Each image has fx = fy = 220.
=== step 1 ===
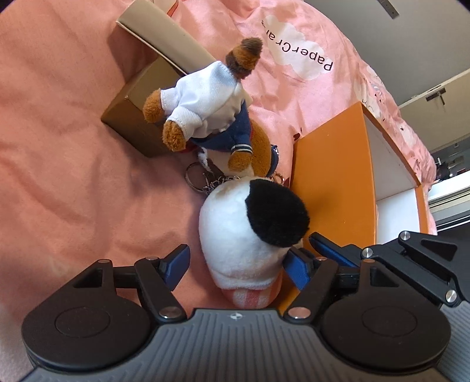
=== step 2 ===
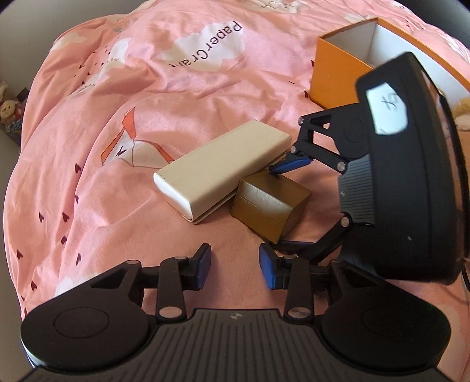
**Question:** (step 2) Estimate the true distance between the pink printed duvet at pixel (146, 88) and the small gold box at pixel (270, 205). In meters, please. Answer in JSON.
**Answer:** {"value_m": 0.288}

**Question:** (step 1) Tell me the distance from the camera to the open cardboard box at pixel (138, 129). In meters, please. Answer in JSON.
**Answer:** {"value_m": 0.132}

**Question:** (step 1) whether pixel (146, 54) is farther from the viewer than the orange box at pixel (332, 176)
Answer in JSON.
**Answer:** {"value": false}

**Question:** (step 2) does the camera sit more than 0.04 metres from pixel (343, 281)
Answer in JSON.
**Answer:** {"value": true}

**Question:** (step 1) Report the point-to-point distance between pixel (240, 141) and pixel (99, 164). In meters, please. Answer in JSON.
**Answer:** {"value_m": 0.087}

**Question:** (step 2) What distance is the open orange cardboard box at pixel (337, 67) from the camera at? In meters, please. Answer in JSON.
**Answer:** {"value_m": 0.208}

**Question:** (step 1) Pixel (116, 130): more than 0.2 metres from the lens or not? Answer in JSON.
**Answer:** {"value": false}

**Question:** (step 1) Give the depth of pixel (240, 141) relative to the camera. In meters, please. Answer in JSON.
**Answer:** {"value_m": 0.120}

